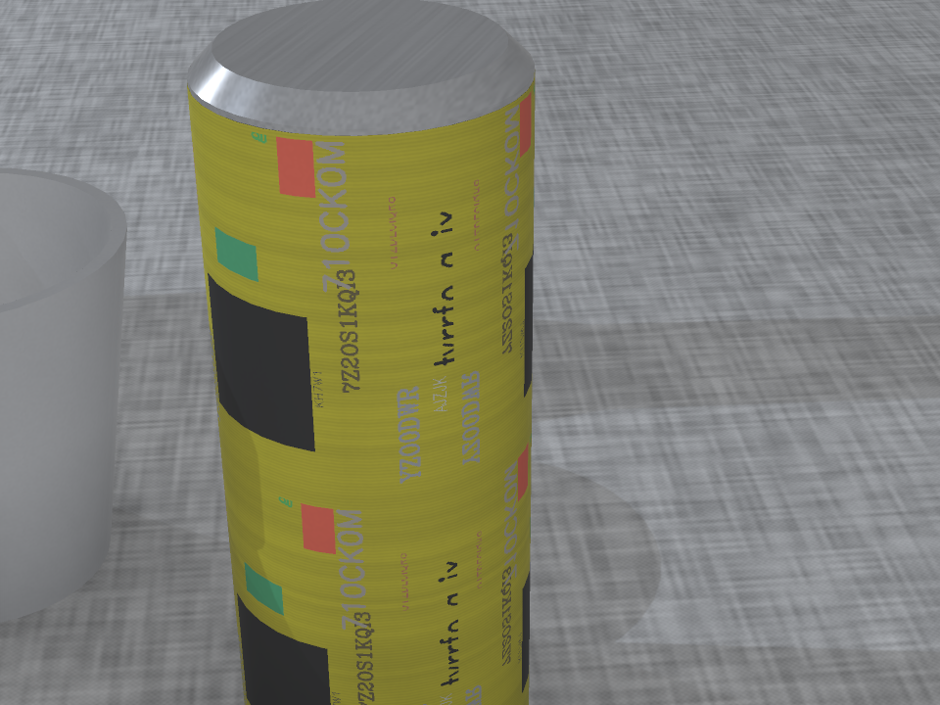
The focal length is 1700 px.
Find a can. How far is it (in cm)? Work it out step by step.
Location: (372, 347)
Opposite edges: (211, 352), (532, 352)
Apparent span = 532 - 211 = 321 px
Actual span: about 5.1 cm
Distance from the camera = focal length * actual span / apparent span = 1700 * 5.1 / 321 = 27.0 cm
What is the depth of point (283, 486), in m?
0.27
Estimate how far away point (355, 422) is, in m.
0.26
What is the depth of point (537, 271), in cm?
49.3
